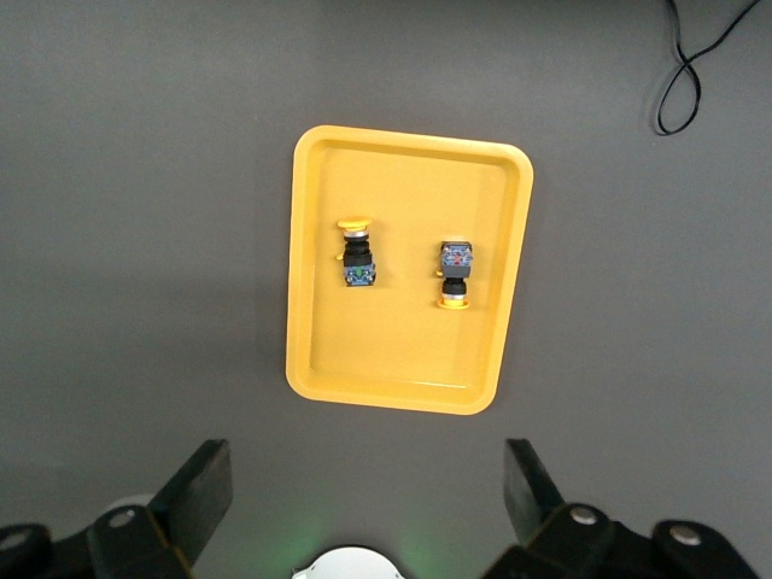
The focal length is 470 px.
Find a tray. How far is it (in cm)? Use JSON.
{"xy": [315, 338], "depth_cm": 60.3}
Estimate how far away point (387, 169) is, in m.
0.542
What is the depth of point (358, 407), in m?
0.629
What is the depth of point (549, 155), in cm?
53.2
